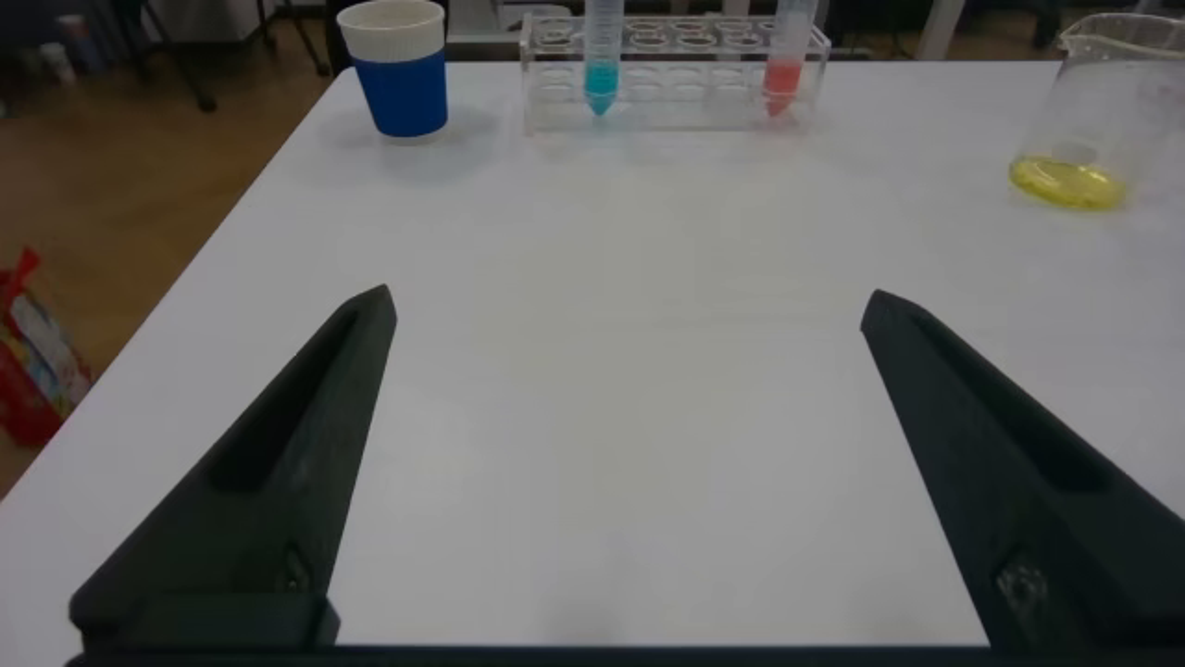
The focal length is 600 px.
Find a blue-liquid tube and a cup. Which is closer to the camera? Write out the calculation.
Blue-liquid tube: at (602, 93), depth: about 47.8 cm
Cup: at (380, 49), depth: about 42.4 cm
Compare the depths: 42.4 < 47.8
Closer to the camera: cup
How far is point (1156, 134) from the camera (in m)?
0.374
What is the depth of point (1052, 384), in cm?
30.0
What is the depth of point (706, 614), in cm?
21.9
